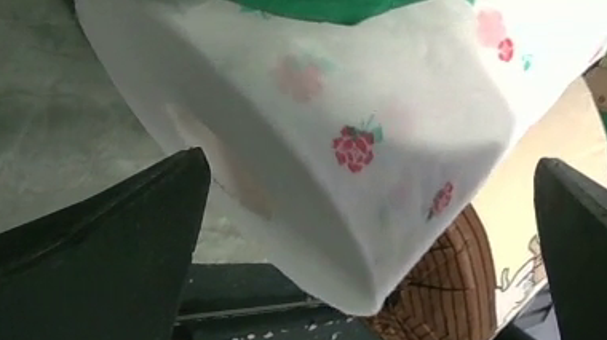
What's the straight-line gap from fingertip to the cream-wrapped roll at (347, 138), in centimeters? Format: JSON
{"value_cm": 3.0}

